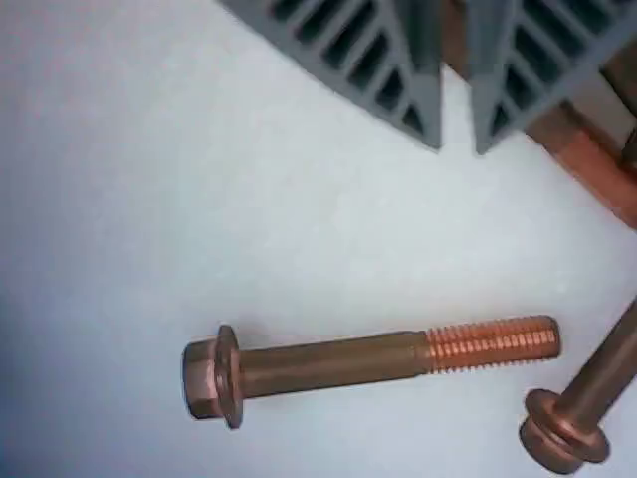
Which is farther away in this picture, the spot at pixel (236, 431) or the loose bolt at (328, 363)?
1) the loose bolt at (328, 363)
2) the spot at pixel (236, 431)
2

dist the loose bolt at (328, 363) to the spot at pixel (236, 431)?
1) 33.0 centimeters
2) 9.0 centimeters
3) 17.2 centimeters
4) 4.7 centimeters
4

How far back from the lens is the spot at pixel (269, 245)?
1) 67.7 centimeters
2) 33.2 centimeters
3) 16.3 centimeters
3

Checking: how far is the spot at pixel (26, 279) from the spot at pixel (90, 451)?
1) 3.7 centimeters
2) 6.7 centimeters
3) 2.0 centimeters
2

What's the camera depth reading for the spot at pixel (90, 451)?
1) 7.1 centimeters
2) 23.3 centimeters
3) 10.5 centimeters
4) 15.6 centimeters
4

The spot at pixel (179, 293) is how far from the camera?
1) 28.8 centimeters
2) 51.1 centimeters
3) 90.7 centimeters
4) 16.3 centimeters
4

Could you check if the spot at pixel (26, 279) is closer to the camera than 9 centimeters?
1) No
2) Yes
1

